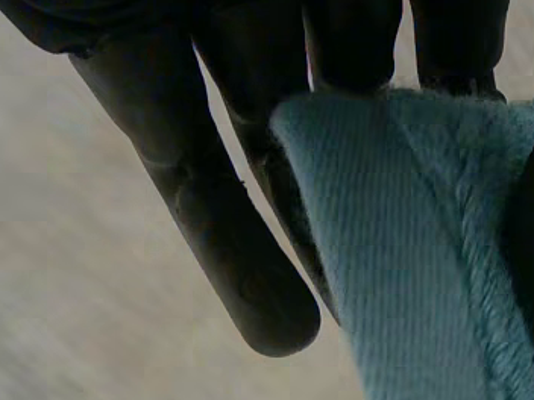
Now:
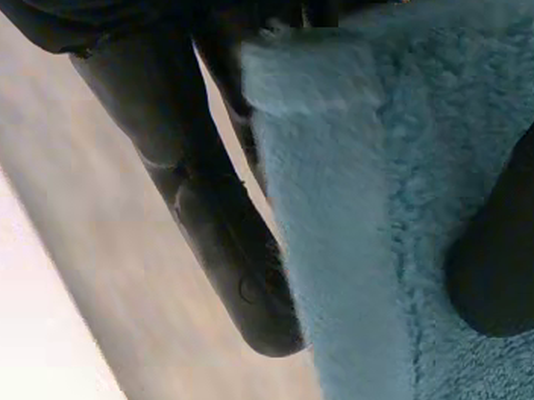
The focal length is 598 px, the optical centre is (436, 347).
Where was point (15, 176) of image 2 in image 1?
out of view
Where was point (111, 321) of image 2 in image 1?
out of view
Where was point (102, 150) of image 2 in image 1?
out of view
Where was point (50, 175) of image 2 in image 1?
out of view
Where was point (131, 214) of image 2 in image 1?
[29, 396]
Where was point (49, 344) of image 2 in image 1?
out of view
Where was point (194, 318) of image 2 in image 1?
out of view
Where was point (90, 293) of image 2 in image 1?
out of view
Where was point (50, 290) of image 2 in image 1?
out of view
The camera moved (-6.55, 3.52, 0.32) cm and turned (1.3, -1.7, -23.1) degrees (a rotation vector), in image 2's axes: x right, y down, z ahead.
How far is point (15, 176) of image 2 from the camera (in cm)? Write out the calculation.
In image 1: out of view, so can't triangulate
Estimated depth ≈ 54.4 cm
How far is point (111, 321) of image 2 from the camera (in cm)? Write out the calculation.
In image 1: out of view, so can't triangulate
Estimated depth ≈ 58.7 cm
